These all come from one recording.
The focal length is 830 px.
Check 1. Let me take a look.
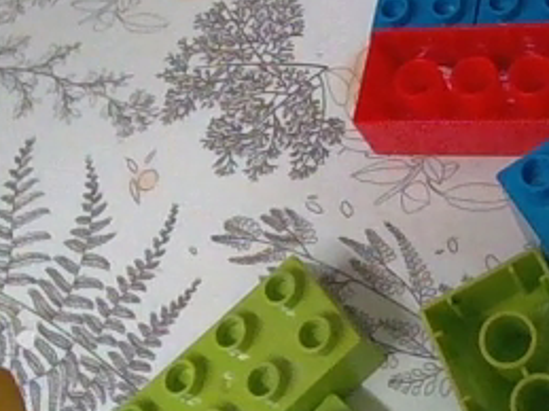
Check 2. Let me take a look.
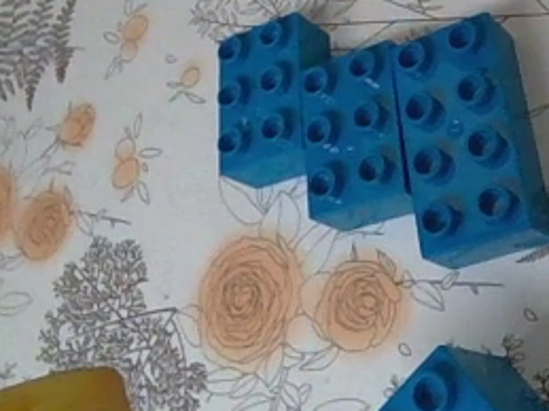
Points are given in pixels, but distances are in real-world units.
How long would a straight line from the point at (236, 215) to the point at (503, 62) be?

0.11 m

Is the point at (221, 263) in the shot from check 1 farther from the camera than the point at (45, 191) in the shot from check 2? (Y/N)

N

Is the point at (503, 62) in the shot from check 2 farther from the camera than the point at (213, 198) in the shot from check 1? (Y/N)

N

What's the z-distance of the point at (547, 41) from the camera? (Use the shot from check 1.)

0.21 m

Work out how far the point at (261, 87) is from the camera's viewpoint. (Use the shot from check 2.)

0.26 m

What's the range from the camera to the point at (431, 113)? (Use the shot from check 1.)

0.22 m

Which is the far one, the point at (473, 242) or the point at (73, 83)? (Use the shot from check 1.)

the point at (73, 83)

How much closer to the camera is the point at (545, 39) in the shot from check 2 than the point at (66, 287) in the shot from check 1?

0.05 m

